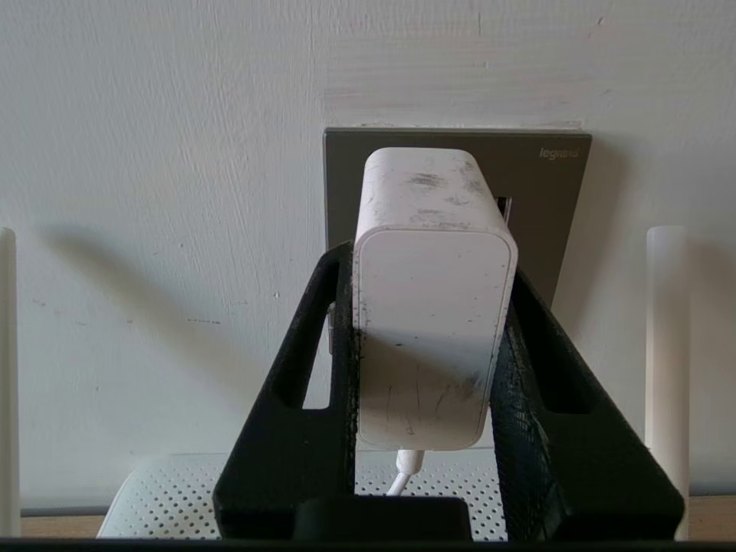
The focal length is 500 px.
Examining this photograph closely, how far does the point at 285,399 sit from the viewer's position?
85 mm

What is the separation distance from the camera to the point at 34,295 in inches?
7.94

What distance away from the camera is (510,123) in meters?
0.17

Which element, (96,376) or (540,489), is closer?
(540,489)

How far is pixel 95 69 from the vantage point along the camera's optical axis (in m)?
0.16

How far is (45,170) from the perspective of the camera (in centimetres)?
17.9

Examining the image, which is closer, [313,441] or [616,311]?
[313,441]

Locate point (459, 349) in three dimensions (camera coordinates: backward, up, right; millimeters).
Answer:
(-104, -15, 19)

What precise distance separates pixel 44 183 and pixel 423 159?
0.14 m

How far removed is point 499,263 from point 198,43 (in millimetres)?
125

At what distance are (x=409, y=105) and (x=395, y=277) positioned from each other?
9.1 centimetres

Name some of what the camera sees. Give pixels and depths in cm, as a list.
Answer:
- adapter [431, 307]: 9.9 cm
- wall socket [550, 207]: 17.5 cm
- router [166, 498]: 22.7 cm

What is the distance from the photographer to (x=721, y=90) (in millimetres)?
164

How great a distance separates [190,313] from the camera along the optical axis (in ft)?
0.67

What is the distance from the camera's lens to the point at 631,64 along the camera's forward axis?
160mm

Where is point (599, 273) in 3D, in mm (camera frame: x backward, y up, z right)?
(-194, 1, 91)

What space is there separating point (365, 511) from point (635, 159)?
0.531 ft
